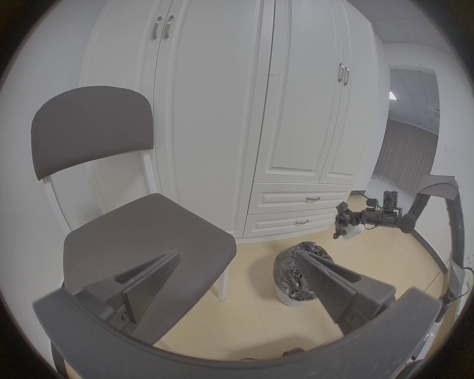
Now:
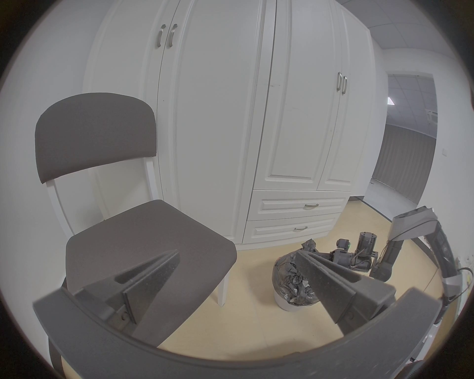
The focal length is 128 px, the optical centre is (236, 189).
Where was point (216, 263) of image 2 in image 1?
[215, 258]
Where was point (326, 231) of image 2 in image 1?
[328, 225]
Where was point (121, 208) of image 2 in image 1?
[119, 204]
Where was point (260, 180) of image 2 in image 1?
[260, 172]
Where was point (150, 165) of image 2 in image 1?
[147, 159]
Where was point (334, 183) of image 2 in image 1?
[336, 177]
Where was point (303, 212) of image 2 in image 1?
[304, 206]
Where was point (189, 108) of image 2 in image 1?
[187, 98]
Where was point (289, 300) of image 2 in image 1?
[290, 294]
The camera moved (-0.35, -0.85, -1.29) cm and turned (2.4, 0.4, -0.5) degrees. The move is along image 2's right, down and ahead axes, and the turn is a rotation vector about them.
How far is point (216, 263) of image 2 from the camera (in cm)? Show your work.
Same point in image 1: (215, 258)
Lens distortion: too large to triangulate
Depth ≈ 24.5 cm
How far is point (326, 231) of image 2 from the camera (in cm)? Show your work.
Same point in image 1: (328, 225)
Lens distortion: too large to triangulate
Depth ≈ 90.5 cm
